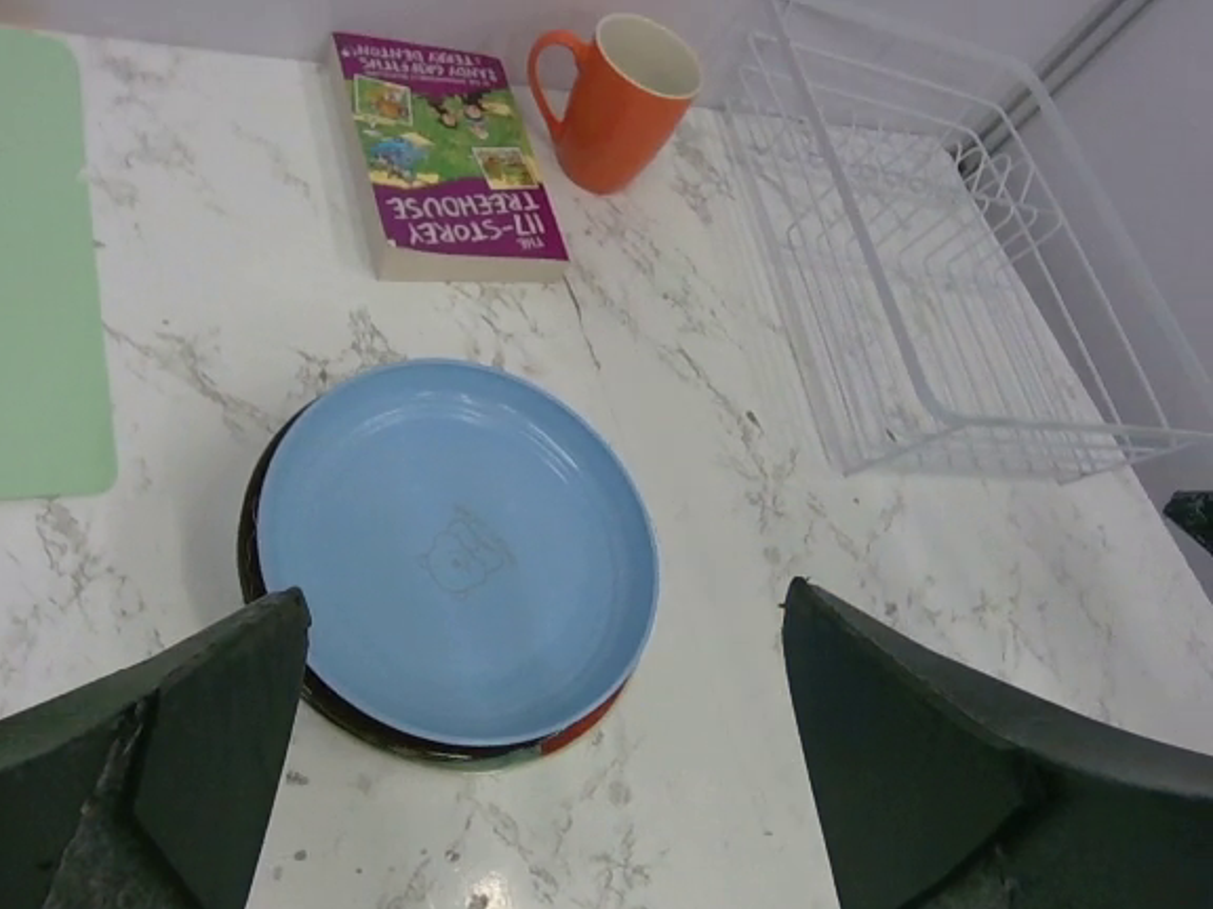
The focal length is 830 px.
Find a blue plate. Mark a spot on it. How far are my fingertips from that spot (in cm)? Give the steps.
Where the fingertips would meet: at (541, 607), depth ≈ 14.9 cm
Blue plate: at (462, 531), depth ≈ 42.1 cm
Forward = object depth - fingertip depth = 42.1 - 14.9 = 27.2 cm
Right of the fingertips ≈ -4.3 cm
Down from the fingertips ≈ -0.5 cm
Total distance = √(forward² + right² + down²) = √(27.2² + (-4.3)² + (-0.5)²) = 27.5 cm
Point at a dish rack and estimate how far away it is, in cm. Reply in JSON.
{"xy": [963, 344], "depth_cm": 72.7}
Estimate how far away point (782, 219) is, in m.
0.708
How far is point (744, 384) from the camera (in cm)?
60.4
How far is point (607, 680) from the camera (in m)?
0.398
